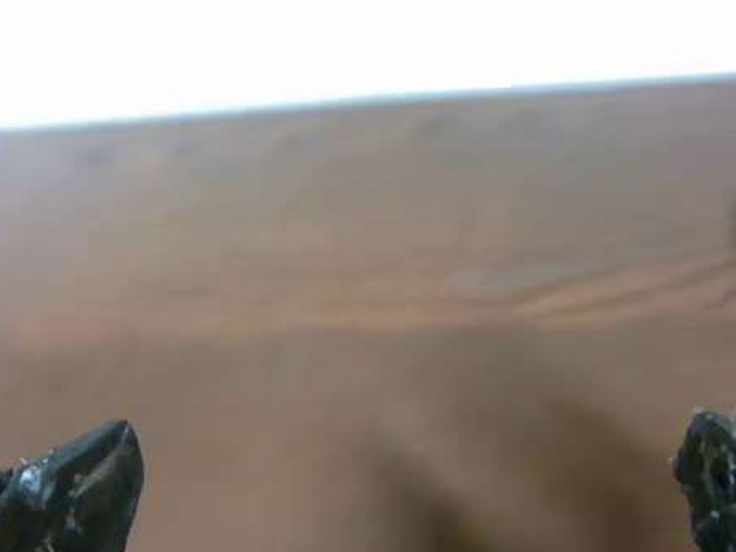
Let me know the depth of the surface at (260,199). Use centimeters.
43.3 cm.

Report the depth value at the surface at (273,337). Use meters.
0.314 m.

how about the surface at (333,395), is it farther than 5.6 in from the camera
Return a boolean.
True

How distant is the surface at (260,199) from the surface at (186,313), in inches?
5.1 in.

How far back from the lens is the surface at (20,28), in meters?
0.558 m.

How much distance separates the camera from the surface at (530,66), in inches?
21.3 in.

